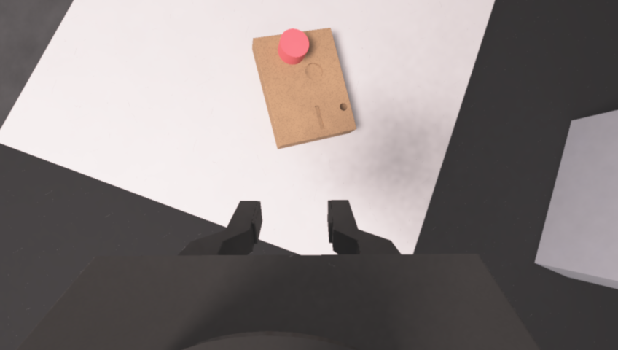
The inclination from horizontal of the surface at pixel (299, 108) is 0°.
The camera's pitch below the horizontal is 77°.
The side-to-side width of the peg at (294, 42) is 4.0 cm.
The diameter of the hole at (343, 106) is 1.1 cm.
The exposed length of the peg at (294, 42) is 2.5 cm.
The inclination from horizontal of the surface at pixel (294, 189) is 0°.
